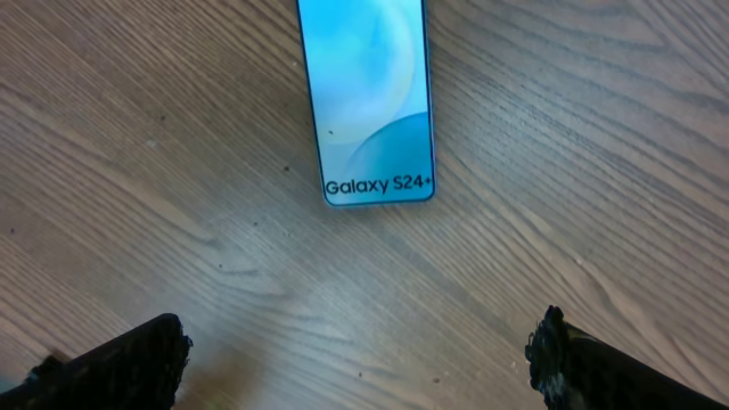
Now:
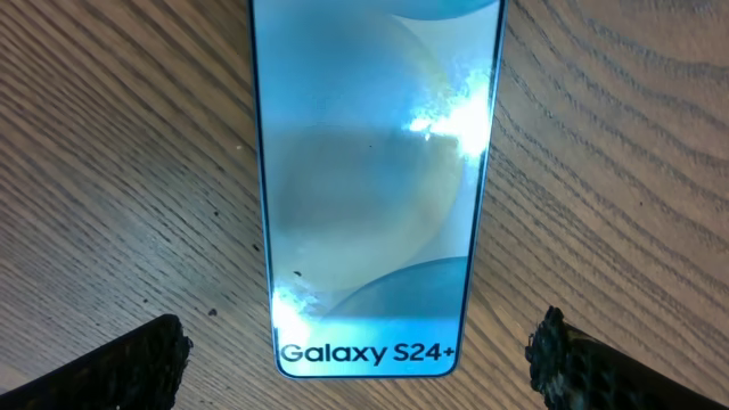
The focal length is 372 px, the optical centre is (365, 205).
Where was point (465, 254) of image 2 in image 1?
[425, 110]
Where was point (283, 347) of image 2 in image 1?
[326, 184]
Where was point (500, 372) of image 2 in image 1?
[471, 204]
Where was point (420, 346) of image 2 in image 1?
[409, 177]
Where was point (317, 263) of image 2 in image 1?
[340, 124]
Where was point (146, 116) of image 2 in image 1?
[247, 53]
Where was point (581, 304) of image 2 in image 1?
[517, 147]
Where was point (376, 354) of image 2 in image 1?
[382, 185]
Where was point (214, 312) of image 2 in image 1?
[287, 168]
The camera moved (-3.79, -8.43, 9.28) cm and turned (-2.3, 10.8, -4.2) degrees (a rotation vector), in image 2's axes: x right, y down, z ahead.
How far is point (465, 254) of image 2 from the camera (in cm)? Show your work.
Match in image 1: (425, 110)
Lens distortion: small
With the camera's turn undone = (425, 110) rotated by (2.3, -10.8, 4.2) degrees = (362, 97)
Disparity in y = 97 - 254 = -157 px
Pixels from centre = 97 - 205 = -108 px
Depth = (focal length * move down - pixels from centre * move ahead) / disparity = (372 * (-8.43) - (-108) * 9.28) / (-157) = (-3135.96 - (-1002.24)) / (-157) = -2133.72 / (-157) = 13.6 cm
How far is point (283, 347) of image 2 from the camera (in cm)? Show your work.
Match in image 1: (326, 184)
Lens distortion: small
With the camera's turn undone = (326, 184) rotated by (2.3, -10.8, 4.2) degrees = (255, 162)
Disparity in y = 162 - 347 = -185 px
Pixels from centre = 162 - 205 = -43 px
Depth = (focal length * move down - pixels from centre * move ahead) / disparity = (372 * (-8.43) - (-43) * 9.28) / (-185) = (-3135.96 - (-399.04)) / (-185) = -2736.92 / (-185) = 14.8 cm
